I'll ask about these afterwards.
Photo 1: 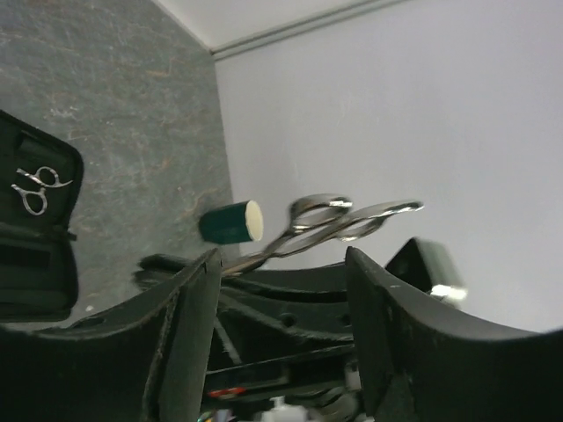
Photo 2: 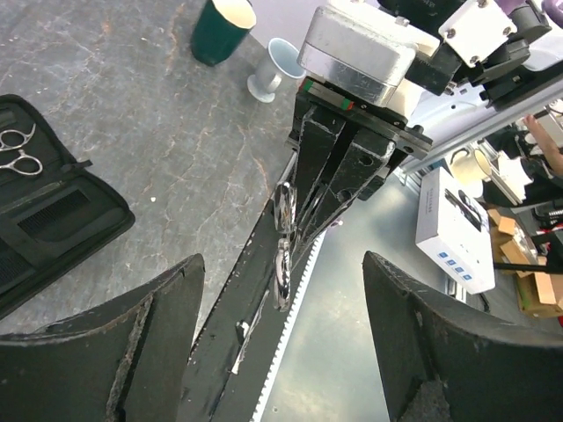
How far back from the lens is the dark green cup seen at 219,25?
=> about 0.549 m
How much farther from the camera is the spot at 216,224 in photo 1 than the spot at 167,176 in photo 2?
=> 0.185 m
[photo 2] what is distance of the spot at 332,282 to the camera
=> about 0.622 m
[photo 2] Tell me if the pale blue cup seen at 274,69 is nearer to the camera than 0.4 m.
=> no
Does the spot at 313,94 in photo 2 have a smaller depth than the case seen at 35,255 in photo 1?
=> yes
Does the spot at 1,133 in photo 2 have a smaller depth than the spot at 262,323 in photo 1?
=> no
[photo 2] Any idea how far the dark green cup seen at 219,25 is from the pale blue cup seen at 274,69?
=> about 0.112 m
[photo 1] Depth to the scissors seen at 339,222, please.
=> about 0.166 m
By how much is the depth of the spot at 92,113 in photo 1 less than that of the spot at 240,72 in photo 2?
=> 0.195 m
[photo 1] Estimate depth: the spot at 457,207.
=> about 0.776 m
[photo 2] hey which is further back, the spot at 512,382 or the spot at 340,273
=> the spot at 340,273
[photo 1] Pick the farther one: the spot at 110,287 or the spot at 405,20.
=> the spot at 405,20
